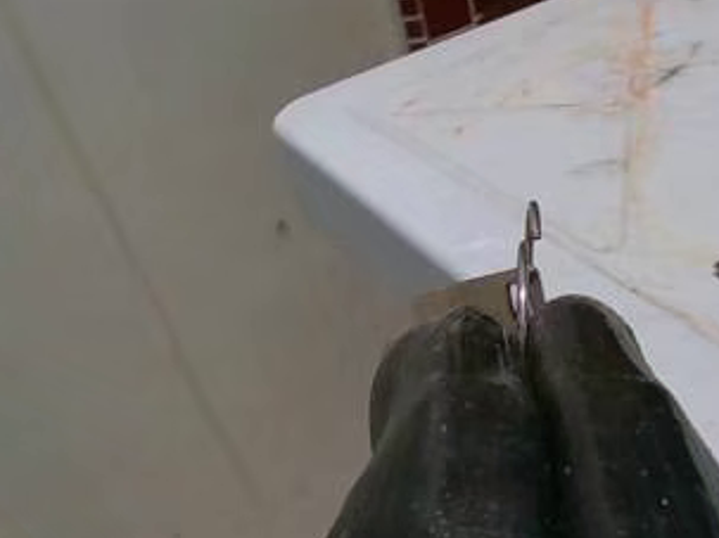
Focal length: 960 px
distance from camera to pixel (x=670, y=449) = 7 cm
d(pixel (x=670, y=449), pixel (x=513, y=477)) = 1 cm
pixel (x=352, y=231) camera distance = 37 cm
pixel (x=608, y=228)/pixel (x=281, y=50) farther from lens = pixel (x=281, y=50)
pixel (x=43, y=314) z distance from camera = 86 cm
pixel (x=395, y=171) → pixel (x=608, y=228) length = 9 cm
